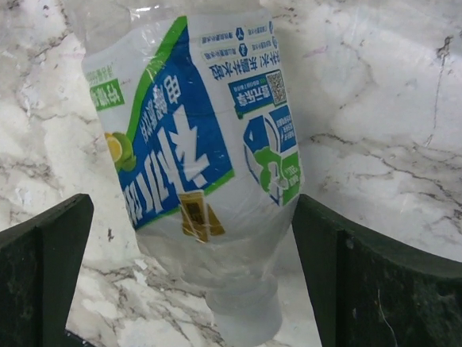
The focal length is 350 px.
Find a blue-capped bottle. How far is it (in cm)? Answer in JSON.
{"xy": [173, 25], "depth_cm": 10.5}
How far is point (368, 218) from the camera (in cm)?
16.3
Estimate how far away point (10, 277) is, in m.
0.087
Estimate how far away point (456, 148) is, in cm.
14.4
